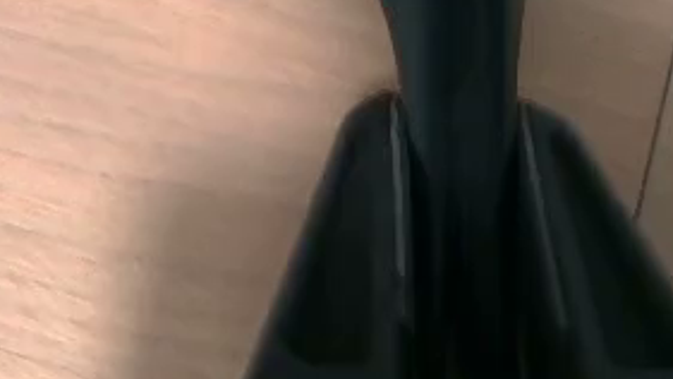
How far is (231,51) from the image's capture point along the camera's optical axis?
5.58 inches

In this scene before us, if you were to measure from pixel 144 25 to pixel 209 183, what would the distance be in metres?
0.03

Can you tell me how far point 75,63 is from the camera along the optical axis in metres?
0.14

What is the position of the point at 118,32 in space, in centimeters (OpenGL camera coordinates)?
(-3.9, 2.9, -14.5)

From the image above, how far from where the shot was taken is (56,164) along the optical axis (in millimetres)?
138

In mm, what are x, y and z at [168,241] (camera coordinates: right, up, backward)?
(-27, -8, -132)

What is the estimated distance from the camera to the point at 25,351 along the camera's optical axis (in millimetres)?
128

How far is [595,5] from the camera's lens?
142 millimetres

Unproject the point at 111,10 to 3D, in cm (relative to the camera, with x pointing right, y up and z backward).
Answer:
(-4.1, 3.3, -14.6)

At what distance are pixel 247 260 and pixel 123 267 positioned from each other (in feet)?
0.07

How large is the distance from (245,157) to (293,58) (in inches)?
0.77

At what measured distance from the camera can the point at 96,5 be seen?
0.480 feet

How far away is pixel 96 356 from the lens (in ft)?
0.41

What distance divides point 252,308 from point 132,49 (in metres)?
0.05

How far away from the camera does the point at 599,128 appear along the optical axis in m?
0.14

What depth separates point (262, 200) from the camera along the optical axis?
0.13 metres
